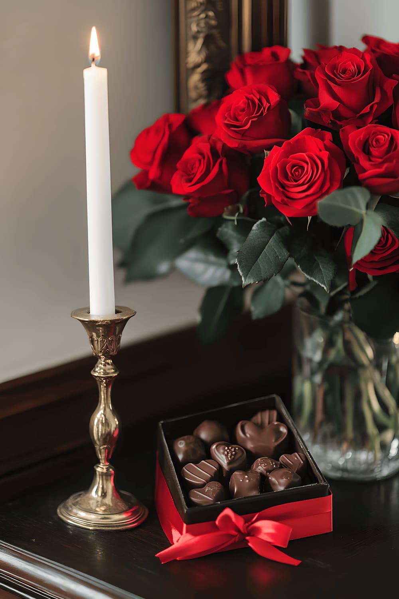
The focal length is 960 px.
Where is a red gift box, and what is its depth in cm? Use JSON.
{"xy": [243, 511], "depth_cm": 79.0}
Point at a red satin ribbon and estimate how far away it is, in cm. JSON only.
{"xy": [239, 526], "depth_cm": 78.2}
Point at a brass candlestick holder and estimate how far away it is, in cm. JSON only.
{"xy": [103, 437], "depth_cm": 84.4}
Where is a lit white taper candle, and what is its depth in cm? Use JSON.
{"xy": [97, 185], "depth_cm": 79.6}
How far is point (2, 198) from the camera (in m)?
0.886
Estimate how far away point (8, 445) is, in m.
0.900
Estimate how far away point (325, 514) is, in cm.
81.8
